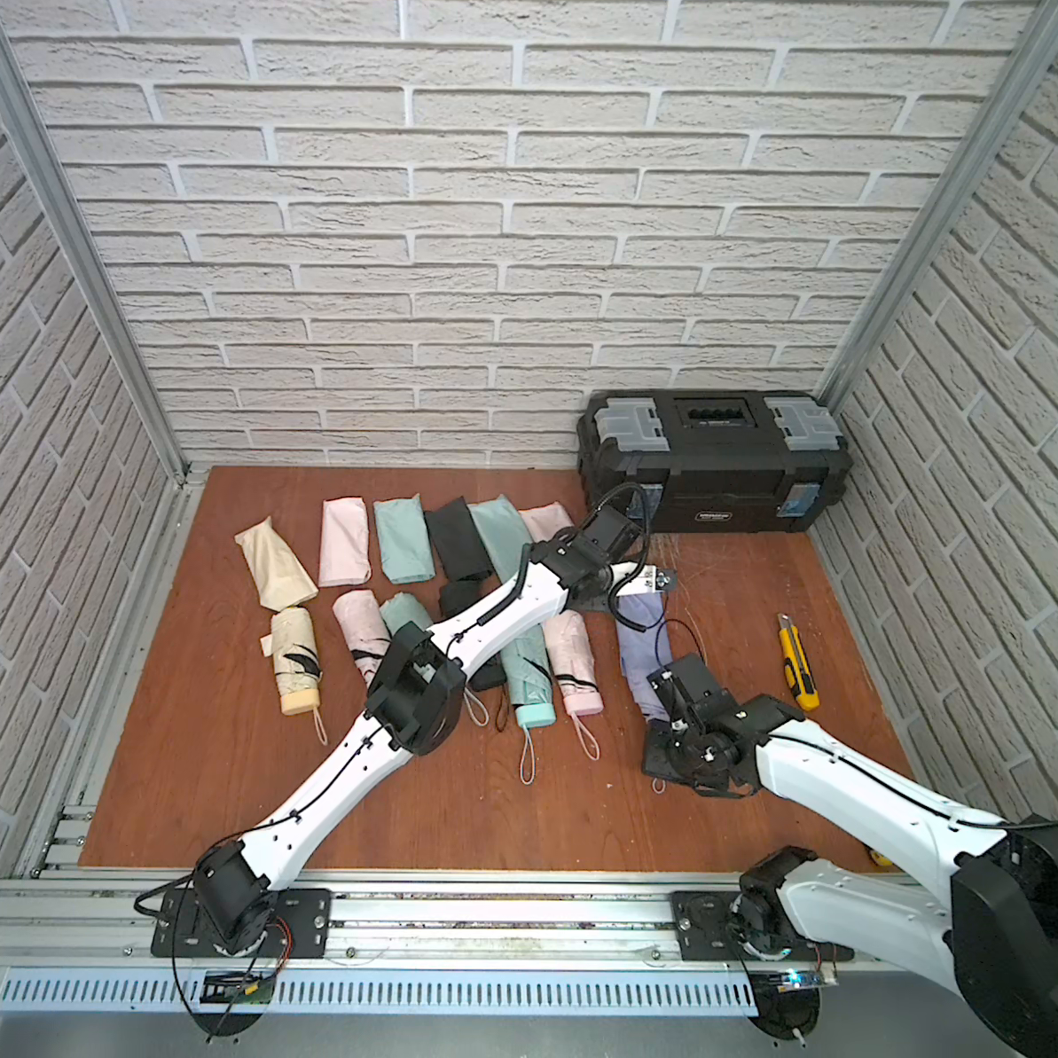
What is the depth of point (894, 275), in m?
0.943
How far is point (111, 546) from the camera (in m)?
1.038
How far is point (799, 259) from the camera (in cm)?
96.1
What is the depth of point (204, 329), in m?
1.042
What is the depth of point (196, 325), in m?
1.041
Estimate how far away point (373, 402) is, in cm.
116.3
